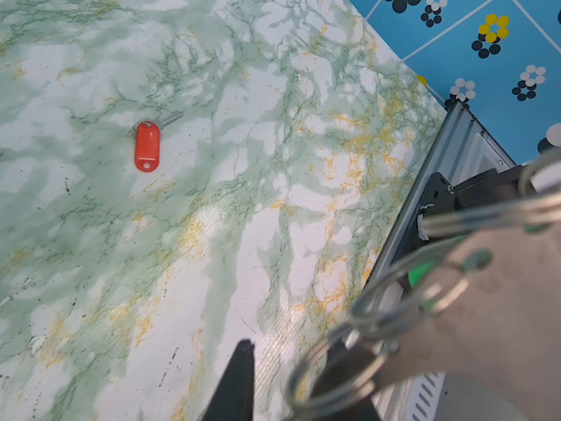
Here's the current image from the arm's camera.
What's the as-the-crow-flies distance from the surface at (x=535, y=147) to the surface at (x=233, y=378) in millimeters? approx. 760 mm
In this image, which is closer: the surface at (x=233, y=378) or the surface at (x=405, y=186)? the surface at (x=233, y=378)
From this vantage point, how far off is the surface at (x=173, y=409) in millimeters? approx. 289 mm
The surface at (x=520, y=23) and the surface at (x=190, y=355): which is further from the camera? the surface at (x=520, y=23)
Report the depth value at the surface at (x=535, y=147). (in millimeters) approx. 636 mm
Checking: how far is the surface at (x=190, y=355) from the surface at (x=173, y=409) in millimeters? approx. 35 mm
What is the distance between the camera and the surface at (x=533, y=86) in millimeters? approx. 573 mm
